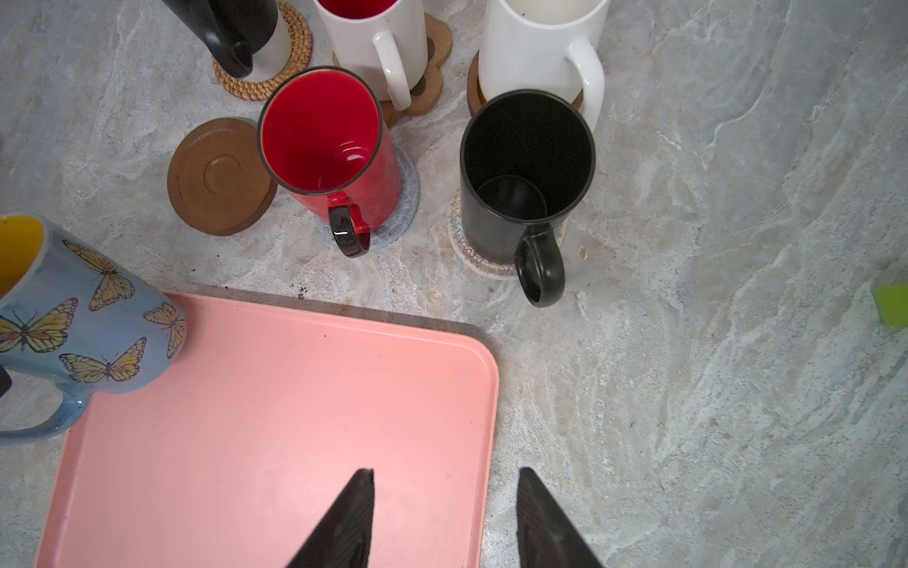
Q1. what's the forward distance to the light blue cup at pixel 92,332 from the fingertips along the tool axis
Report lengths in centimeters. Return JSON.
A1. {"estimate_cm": 12.9}

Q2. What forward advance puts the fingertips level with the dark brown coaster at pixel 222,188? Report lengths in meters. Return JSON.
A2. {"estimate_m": 0.271}

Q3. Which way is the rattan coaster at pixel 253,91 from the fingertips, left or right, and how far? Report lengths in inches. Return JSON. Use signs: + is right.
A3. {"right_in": -7.3}

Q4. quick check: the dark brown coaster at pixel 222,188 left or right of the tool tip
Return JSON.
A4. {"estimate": "left"}

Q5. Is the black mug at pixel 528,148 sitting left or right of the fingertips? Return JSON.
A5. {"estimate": "right"}

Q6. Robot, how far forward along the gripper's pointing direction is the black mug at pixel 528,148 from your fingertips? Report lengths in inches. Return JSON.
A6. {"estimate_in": 8.1}

